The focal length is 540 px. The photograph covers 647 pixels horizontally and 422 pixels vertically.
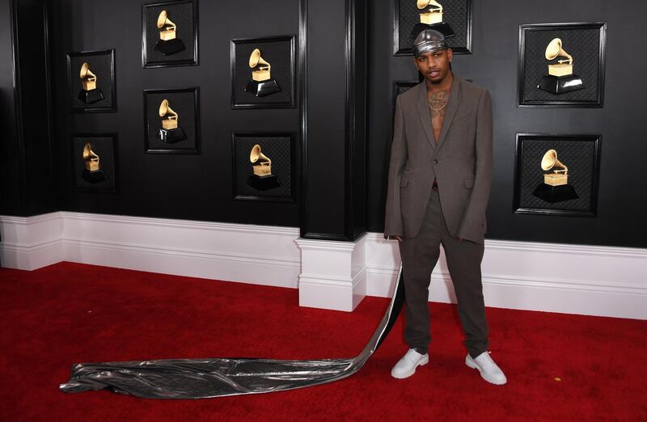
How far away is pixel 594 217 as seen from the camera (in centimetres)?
343

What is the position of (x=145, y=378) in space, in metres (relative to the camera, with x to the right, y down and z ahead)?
(-0.83, 0.79, 2.53)

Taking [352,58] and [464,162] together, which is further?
[352,58]

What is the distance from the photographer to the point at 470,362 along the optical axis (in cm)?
264

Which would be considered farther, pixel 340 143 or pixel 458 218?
pixel 340 143

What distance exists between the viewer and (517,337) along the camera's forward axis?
3.06m

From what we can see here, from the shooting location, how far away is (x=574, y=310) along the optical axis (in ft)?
11.4

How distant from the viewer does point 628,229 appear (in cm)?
339

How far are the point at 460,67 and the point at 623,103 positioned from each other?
102cm

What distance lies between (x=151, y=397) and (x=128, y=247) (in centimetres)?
244

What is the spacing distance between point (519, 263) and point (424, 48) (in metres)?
1.84

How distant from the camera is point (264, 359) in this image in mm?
2709

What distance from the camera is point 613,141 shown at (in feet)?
11.0

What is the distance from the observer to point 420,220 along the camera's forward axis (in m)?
2.48

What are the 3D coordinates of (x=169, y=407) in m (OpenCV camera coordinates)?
(-0.66, 0.84, 2.30)

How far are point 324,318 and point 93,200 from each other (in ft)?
8.37

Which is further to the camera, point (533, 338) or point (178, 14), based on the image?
point (178, 14)

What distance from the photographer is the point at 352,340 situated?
119 inches

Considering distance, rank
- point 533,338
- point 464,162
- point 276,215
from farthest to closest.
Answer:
point 276,215 → point 533,338 → point 464,162

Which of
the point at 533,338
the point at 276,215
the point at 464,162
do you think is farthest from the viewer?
the point at 276,215

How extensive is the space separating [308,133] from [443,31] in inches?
43.3

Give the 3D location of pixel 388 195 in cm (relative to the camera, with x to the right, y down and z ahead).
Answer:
(31, -8, 258)

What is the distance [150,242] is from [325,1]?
241 cm
